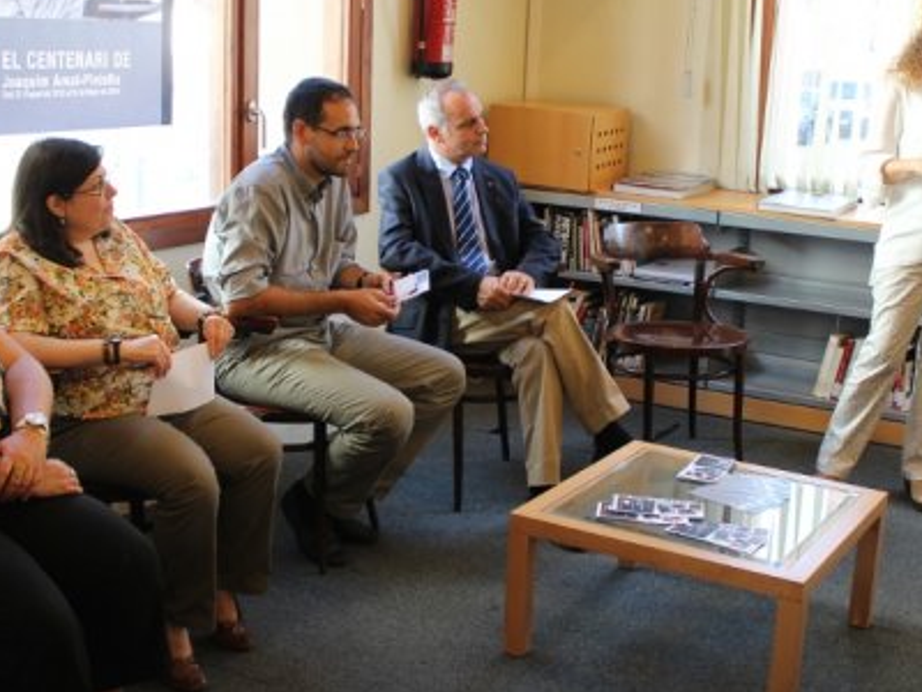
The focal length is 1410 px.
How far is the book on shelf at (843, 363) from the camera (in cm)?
468.0
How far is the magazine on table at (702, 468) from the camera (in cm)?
324.8
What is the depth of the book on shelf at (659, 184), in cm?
501.2
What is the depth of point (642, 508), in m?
2.930
